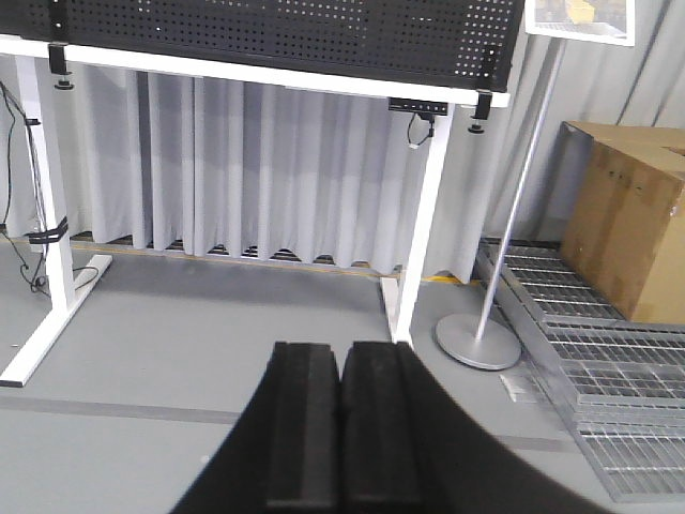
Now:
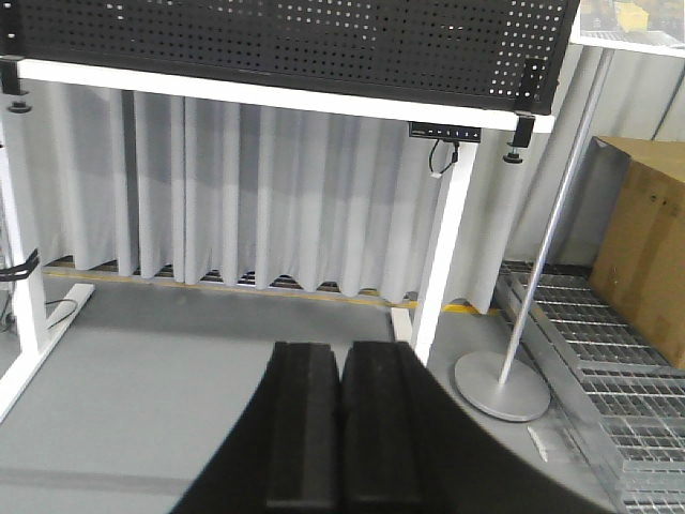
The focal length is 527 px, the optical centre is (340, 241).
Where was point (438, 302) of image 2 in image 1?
[419, 268]
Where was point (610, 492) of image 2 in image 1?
[569, 425]
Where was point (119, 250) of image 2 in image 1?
[134, 224]
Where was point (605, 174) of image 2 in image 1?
[575, 156]
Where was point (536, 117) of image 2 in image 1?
[494, 94]
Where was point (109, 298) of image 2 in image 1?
[126, 267]
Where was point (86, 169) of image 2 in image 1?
[104, 151]
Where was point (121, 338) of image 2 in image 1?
[138, 301]
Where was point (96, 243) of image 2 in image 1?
[113, 219]
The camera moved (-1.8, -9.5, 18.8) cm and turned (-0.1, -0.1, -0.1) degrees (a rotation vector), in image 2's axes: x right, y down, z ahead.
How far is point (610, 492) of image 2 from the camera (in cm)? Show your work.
In image 1: (569, 425)
Lens distortion: small
With the camera's turn undone = (569, 425) rotated by (0.1, 0.1, 0.1) degrees = (570, 425)
Shift in y = 425 - 492 = -67 px
Pixels from centre = 425 - 241 = 184 px
Depth = (focal length × move down - pixels from centre × move ahead) / shift = (527 × (-9.5) - 184 × 18.8) / (-67) = (-5006.5 - 3459.2) / (-67) = -8465.7 / (-67) = 126.4 cm
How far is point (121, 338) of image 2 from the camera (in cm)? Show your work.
In image 1: (138, 301)
Lens distortion: small
With the camera's turn undone = (138, 301) rotated by (0.1, 0.1, 0.1) degrees = (139, 300)
Shift in y = 300 - 338 = -38 px
Pixels from centre = 300 - 241 = 59 px
Depth = (focal length × move down - pixels from centre × move ahead) / shift = (527 × (-9.5) - 59 × 18.8) / (-38) = (-5006.5 - 1109.2) / (-38) = -6115.7 / (-38) = 160.9 cm
